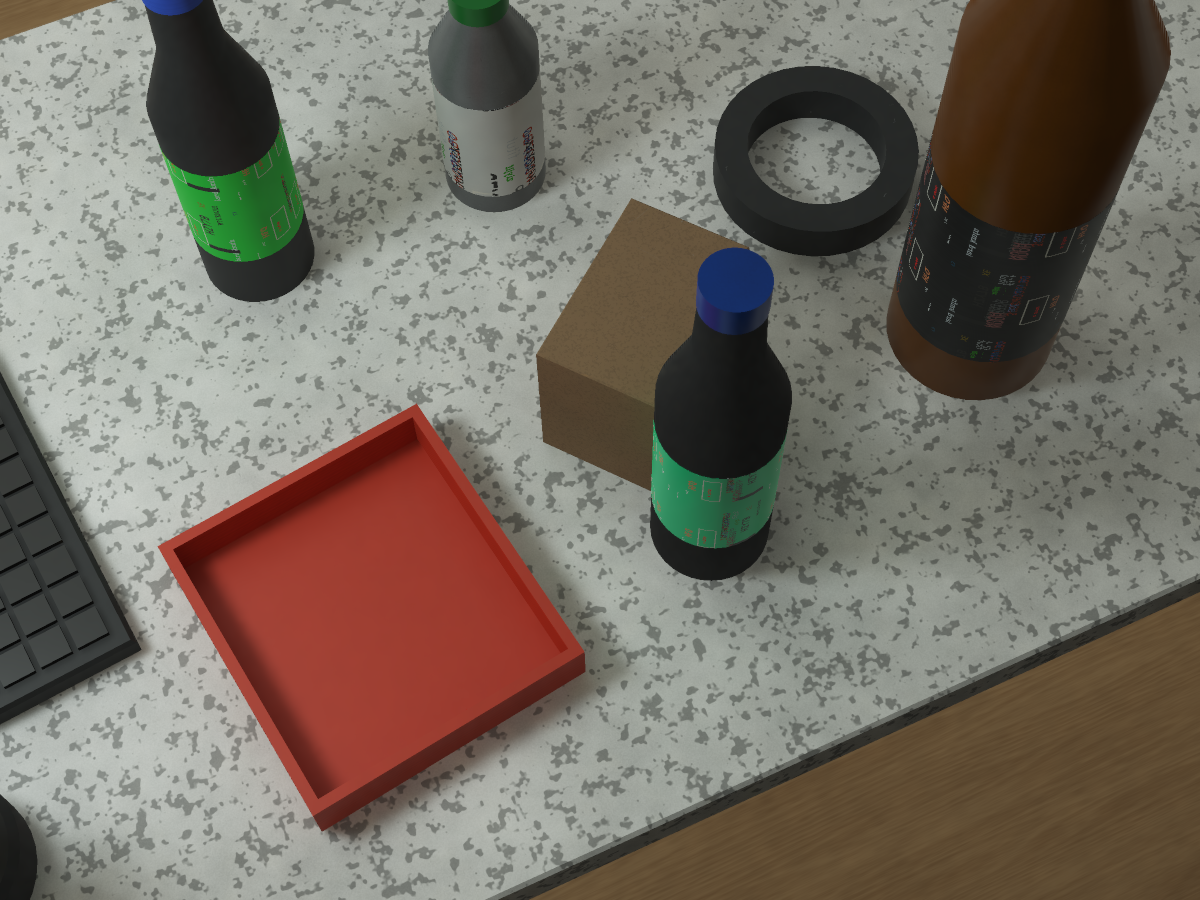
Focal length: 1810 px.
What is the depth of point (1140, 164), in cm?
101.2
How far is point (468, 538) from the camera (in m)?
0.909
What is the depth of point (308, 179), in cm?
101.3
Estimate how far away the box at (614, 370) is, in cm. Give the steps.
Actual span ~ 13.2 cm
Endpoints: (579, 457), (677, 217)
Span in the image = sqrt((677 - 579)**2 + (457 - 217)**2) = 259 px
Distance = focal length * actual span / span in the image = 1810 * 13.2 / 259 = 92.2 cm
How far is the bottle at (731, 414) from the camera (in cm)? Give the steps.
Actual span ~ 5.8 cm
Endpoints: (654, 411), (788, 417)
Span in the image = sqrt((788 - 654)**2 + (417 - 411)**2) = 134 px
Distance = focal length * actual span / span in the image = 1810 * 5.8 / 134 = 78.3 cm
